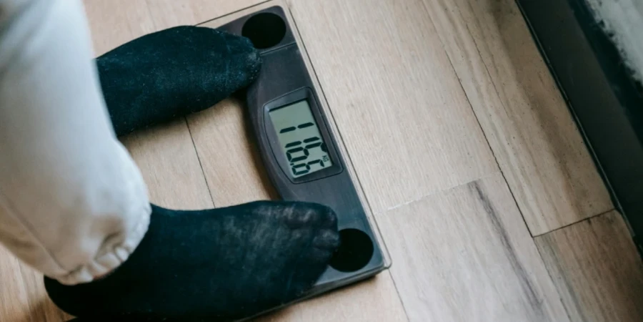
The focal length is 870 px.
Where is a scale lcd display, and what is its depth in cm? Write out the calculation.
Pixel: (300, 139)
Edge pixels: (286, 105), (313, 172)
Span in pixels = sqrt((313 - 286)^2 + (172 - 105)^2) = 72 px
Physical span: about 7.4 cm
Distance = focal length * physical span / span in pixels = 870 * 7.4 / 72 = 89.4 cm
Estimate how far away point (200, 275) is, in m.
0.80
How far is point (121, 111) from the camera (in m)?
0.87
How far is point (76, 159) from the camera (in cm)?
61.3
